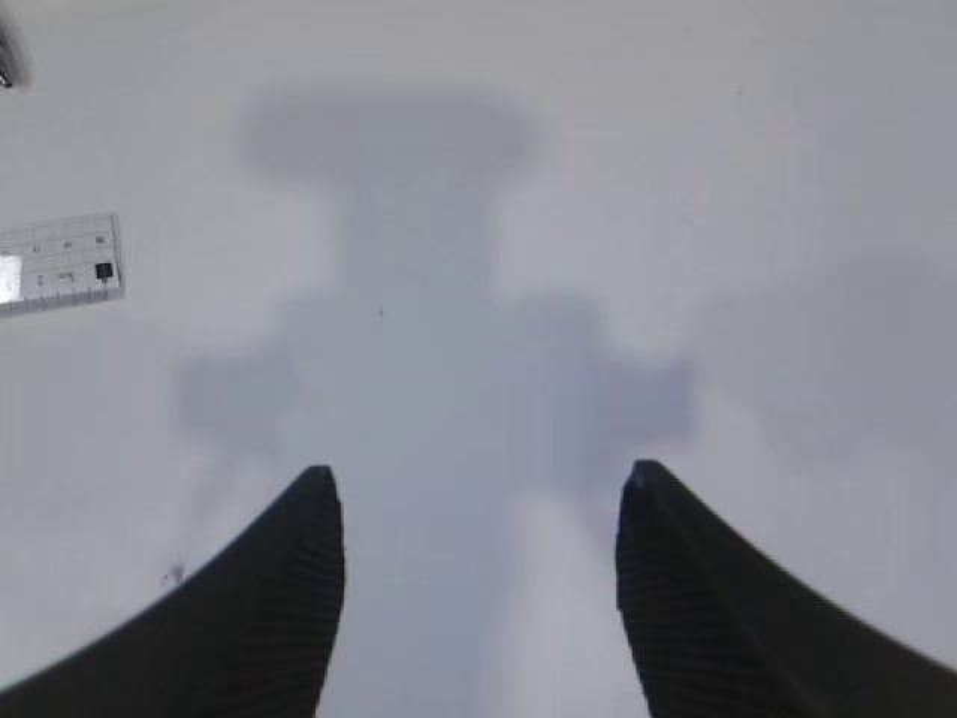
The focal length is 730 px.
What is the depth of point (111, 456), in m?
0.238
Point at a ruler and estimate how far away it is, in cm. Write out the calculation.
Position in the image: (62, 262)
Opposite edges: (52, 222), (64, 307)
Span in the image = sqrt((64 - 52)^2 + (307 - 222)^2) = 86 px
True span: about 2.9 cm
Depth = focal length * true span / span in the image = 730 * 2.9 / 86 = 24.6 cm
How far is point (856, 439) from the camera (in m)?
0.224
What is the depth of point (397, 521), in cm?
23.0
